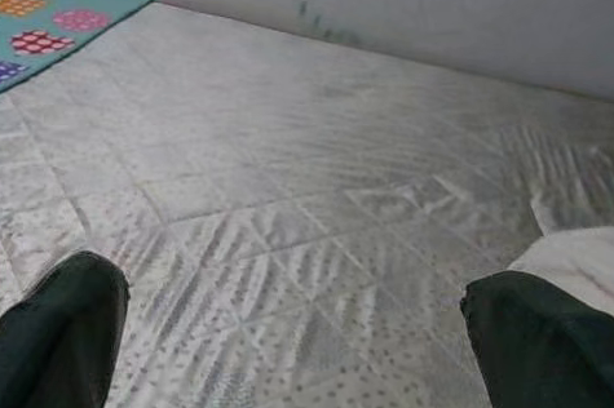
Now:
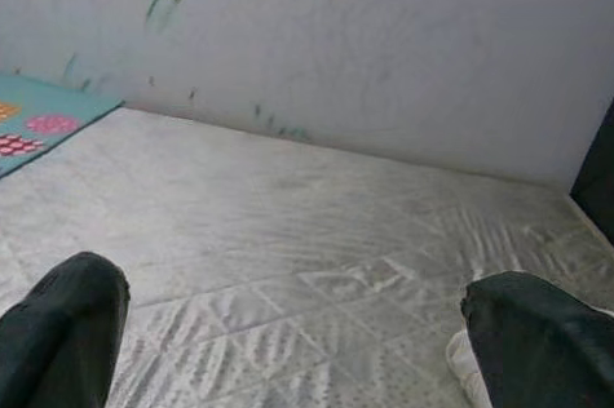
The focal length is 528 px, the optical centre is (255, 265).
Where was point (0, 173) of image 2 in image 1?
[29, 73]
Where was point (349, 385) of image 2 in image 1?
[396, 310]
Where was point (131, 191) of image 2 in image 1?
[166, 96]
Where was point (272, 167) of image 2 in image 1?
[316, 73]
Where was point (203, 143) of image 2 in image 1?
[242, 45]
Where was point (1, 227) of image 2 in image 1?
[33, 132]
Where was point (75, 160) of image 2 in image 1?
[107, 61]
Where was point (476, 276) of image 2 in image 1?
[535, 201]
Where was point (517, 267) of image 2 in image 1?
[581, 192]
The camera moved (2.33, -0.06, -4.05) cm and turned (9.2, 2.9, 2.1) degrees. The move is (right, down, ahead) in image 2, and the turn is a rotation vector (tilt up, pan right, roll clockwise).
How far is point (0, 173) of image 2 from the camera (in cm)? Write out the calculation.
Same point in image 1: (29, 73)
Lens distortion: small
Corrected for the turn = (29, 73) rotated by (-9.2, -2.9, -2.1) degrees = (2, 170)
Shift in y = 170 - 173 = -3 px, too small to triangulate
Estimated depth: about 105.1 cm
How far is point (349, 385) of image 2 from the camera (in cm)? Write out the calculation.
Same point in image 1: (396, 310)
Lens distortion: small
Corrected for the turn = (396, 310) rotated by (-9.2, -2.9, -2.1) degrees = (374, 391)
Shift in x = 374 - 349 = 25 px
Pixels from centre = 374 - 255 = 119 px
Depth = (focal length * move right - pixels from centre * move ahead) / shift = (528 * 2.33 - 119 * (-4.05)) / 25 = (1230.24 - (-481.95)) / 25 = 1712.19 / 25 = 68.5 cm
